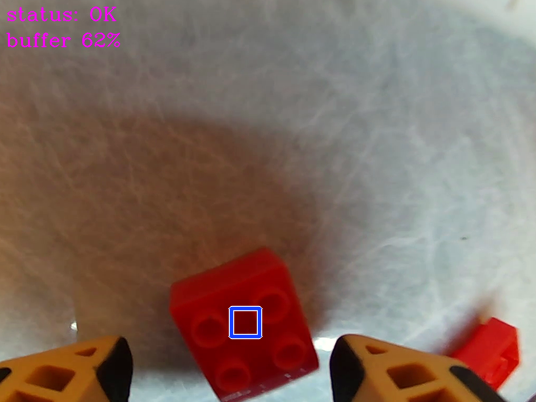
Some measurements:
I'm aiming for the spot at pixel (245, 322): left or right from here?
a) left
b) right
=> b
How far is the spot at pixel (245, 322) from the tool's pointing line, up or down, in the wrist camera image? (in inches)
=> up by 0.5 inches
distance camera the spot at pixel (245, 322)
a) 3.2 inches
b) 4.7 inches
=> a
